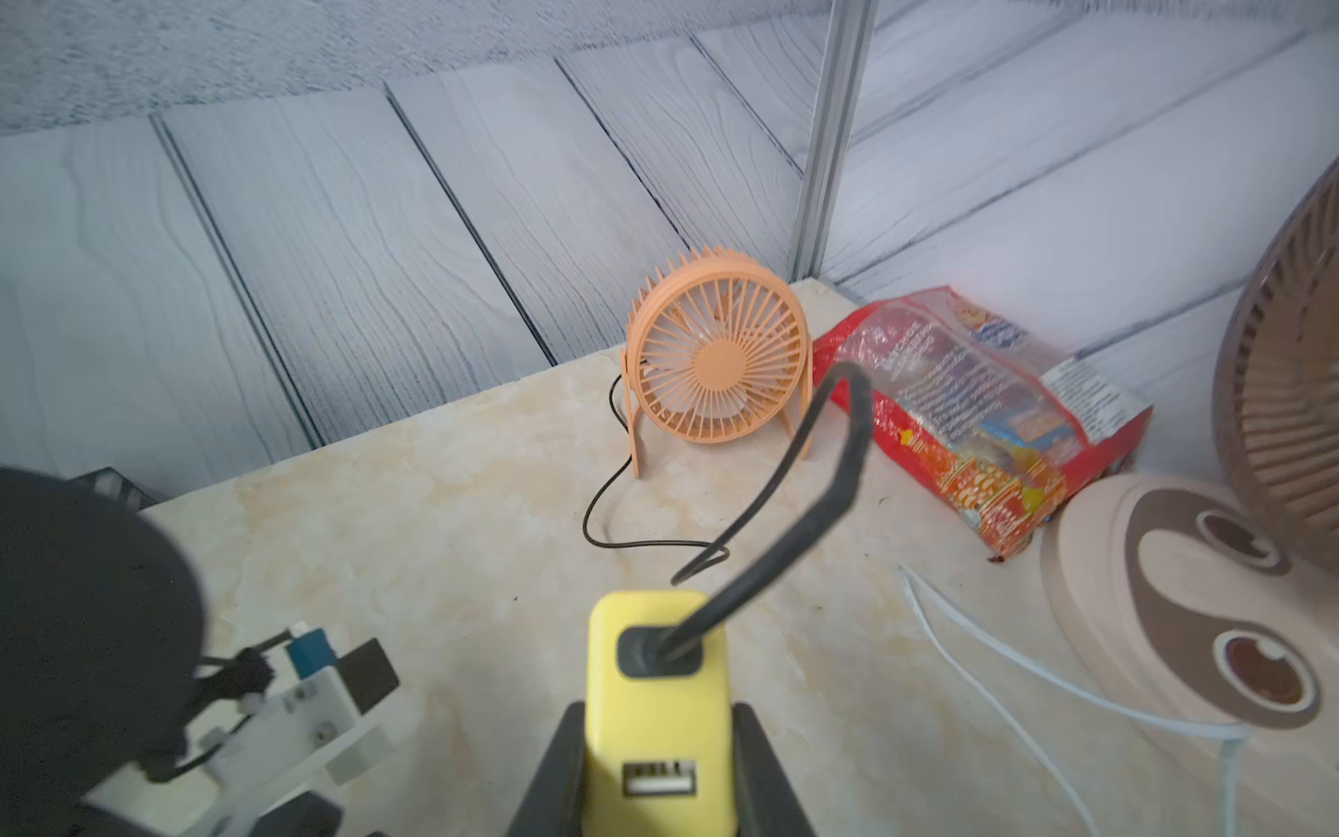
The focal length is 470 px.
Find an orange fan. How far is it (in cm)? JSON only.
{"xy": [717, 358], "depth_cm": 31.9}
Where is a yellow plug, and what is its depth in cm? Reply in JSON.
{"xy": [655, 696], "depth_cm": 7.9}
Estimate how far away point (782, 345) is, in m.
0.317
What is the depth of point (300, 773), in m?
0.158
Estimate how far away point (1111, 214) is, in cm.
34.7
